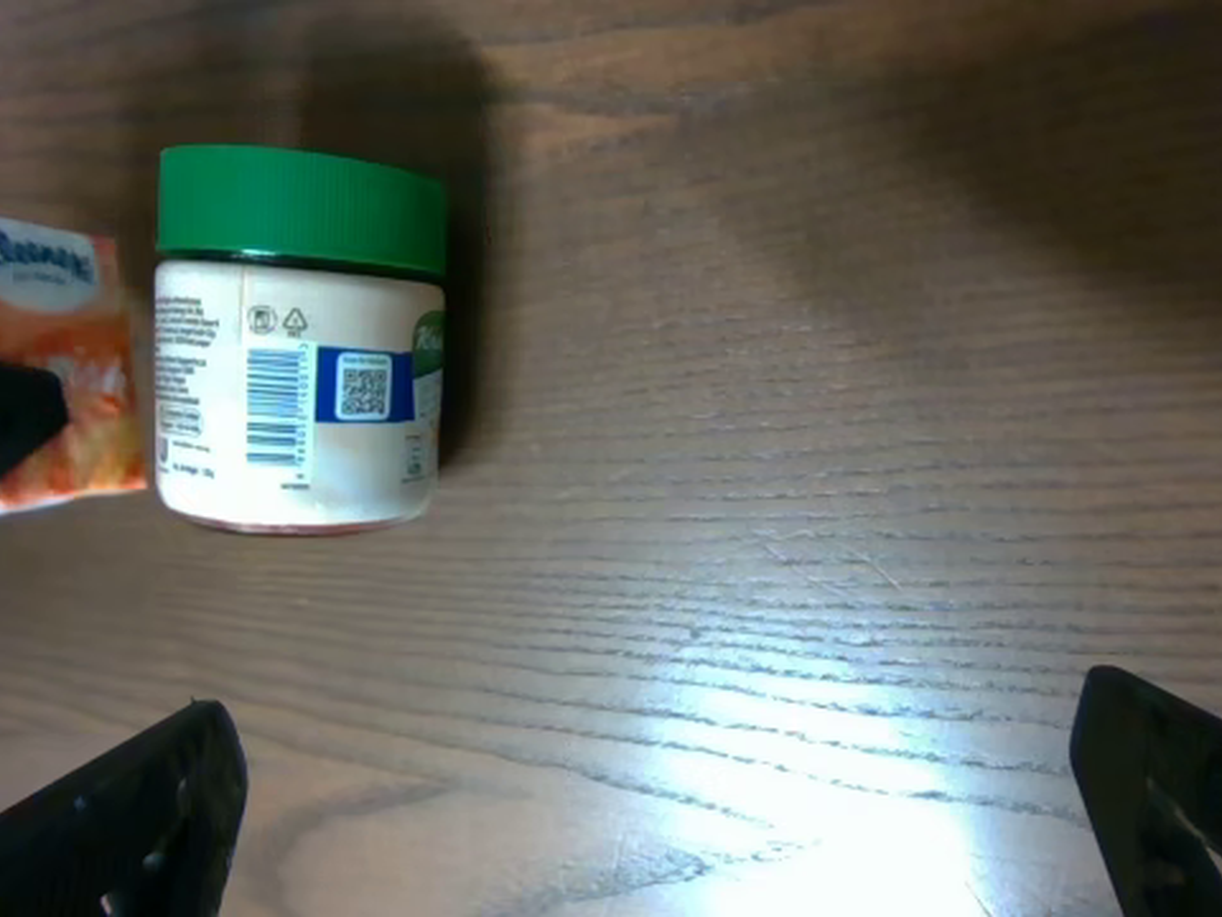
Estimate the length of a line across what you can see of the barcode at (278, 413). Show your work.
Physical size ≈ 2.5 cm
Endpoints: (278, 350), (278, 467)
Size in the image = 467 - 350 = 117 px
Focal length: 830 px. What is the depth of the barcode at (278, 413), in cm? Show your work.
Distance from the camera = focal length · physical size / size in the image = 830 · 2.5 / 117 = 17.7 cm
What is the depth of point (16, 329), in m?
0.21
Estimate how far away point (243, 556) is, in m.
0.27
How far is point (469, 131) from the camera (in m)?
0.22
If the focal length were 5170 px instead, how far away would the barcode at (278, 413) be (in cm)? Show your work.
Distance from the camera = focal length · physical size / size in the image = 5170 · 2.5 / 117 = 110.5 cm
